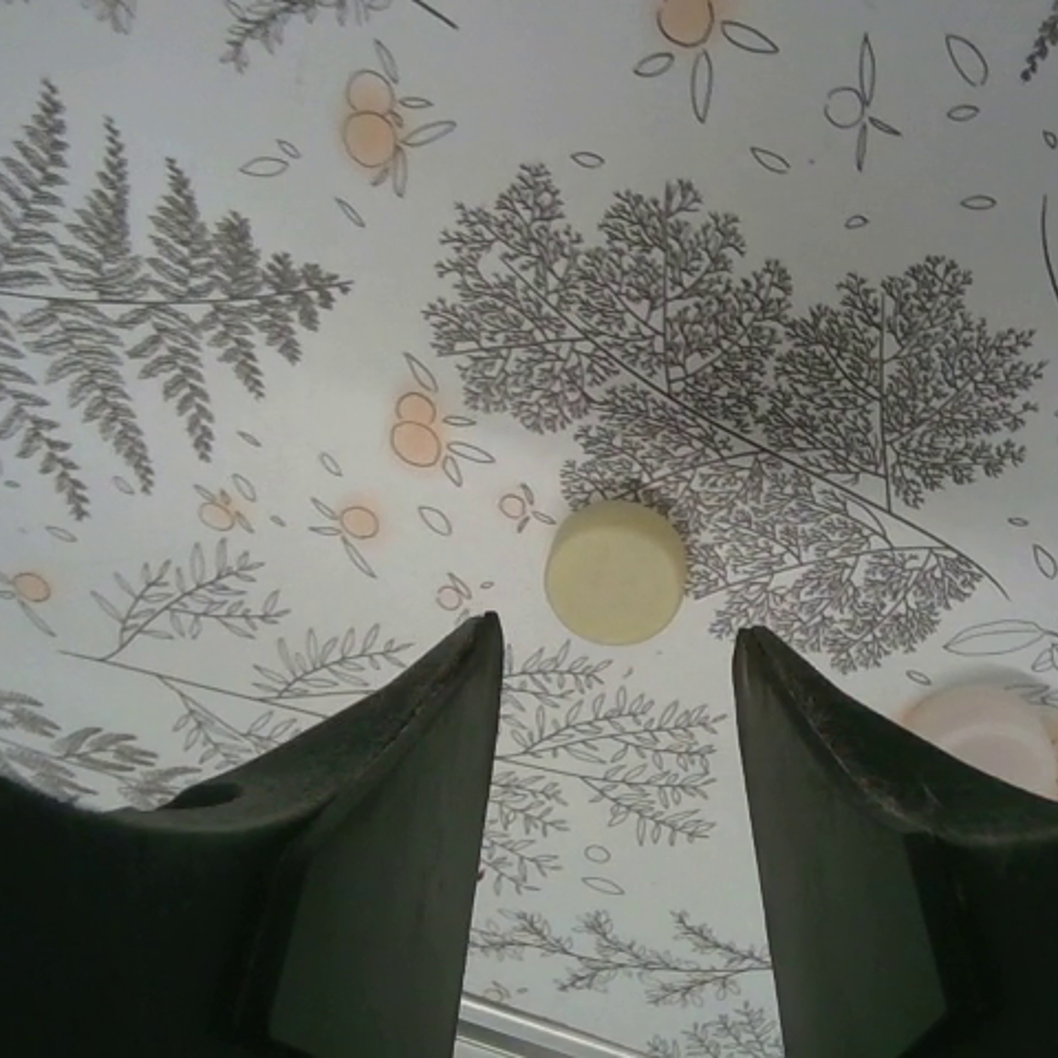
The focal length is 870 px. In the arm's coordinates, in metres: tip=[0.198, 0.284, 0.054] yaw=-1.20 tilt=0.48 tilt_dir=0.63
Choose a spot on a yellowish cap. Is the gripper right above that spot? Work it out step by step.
Yellowish cap: pixel (618, 574)
Spot straight below the gripper: (638, 557)
Offset right in the image: about -0.003 m
Offset up in the image: about -0.003 m
Image right, in the arm's axes = (cos(yaw), sin(yaw)) = (cos(-1.20), sin(-1.20)) = (0.362, -0.932)
Image up, in the arm's axes = (-sin(yaw), cos(yaw)) = (0.932, 0.362)
Move = offset right * image right + offset up * image up = -0.003 * (0.362, -0.932) + (-0.003) * (0.932, 0.362) = (-0.004, 0.002) m
Goal = tip + move = (0.198, 0.284) + (-0.004, 0.002) = (0.194, 0.286) m
Length of the move = sqrt((-0.004)^2 + 0.002^2) = 0.004 m
Lined up (within 0.02 m)? 0.004 < 0.02, so yes
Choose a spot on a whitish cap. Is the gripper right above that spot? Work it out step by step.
Whitish cap: pixel (977, 717)
Spot straight below the gripper: (638, 557)
Offset right in the image: about 0.077 m
Offset up in the image: about -0.042 m
Image right, in the arm's axes = (cos(yaw), sin(yaw)) = (cos(-1.20), sin(-1.20)) = (0.362, -0.932)
Image up, in the arm's axes = (-sin(yaw), cos(yaw)) = (0.932, 0.362)
Move = offset right * image right + offset up * image up = 0.077 * (0.362, -0.932) + (-0.042) * (0.932, 0.362) = (-0.011, -0.087) m
Goal = tip + move = (0.198, 0.284) + (-0.011, -0.087) = (0.187, 0.197) m
Length of the move = sqrt((-0.011)^2 + (-0.087)^2) = 0.088 m
Lined up (within 0.02 m)? 0.088 >= 0.02, so no
